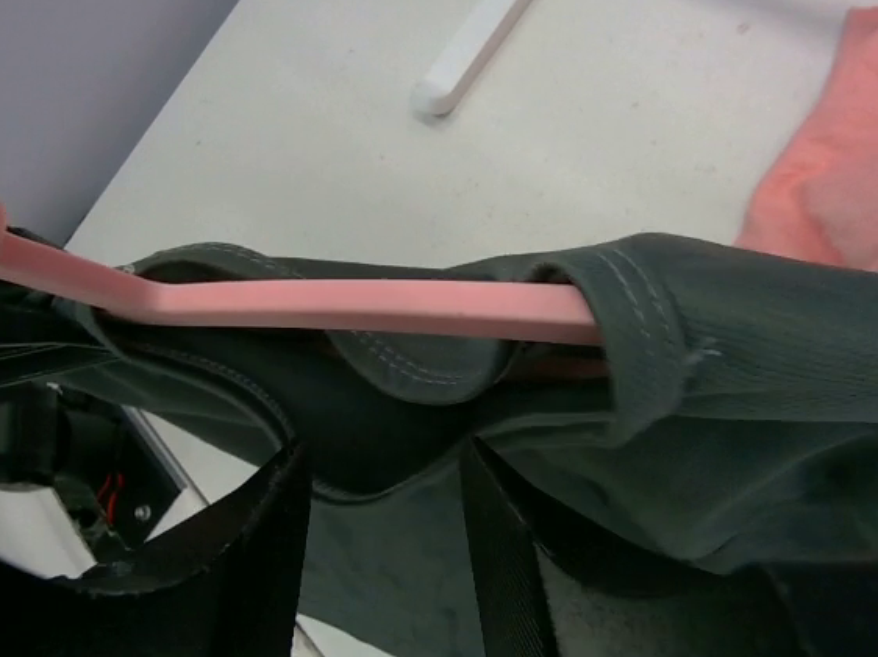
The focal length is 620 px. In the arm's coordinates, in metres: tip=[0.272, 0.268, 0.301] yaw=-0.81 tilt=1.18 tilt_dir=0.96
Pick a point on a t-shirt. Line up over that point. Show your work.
T-shirt: pixel (725, 365)
Where the gripper would land: (427, 443)
Error right in the picture ≈ 0.074 m
Error up in the picture ≈ 0.010 m
Picture right, in the arm's axes = (cos(yaw), sin(yaw)) = (cos(-0.81), sin(-0.81)) = (0.689, -0.724)
Picture up, in the arm's axes = (-sin(yaw), cos(yaw)) = (0.724, 0.689)
Move = error right × picture right + error up × picture up = 0.074 × (0.689, -0.724) + 0.010 × (0.724, 0.689) = (0.058, -0.047) m
New position = tip + move = (0.272, 0.268) + (0.058, -0.047) = (0.330, 0.221) m
Length of the move = √(0.058² + (-0.047)²) = 0.075 m
Lined up before moving (within 0.02 m)? 0.075 ≥ 0.02, so no
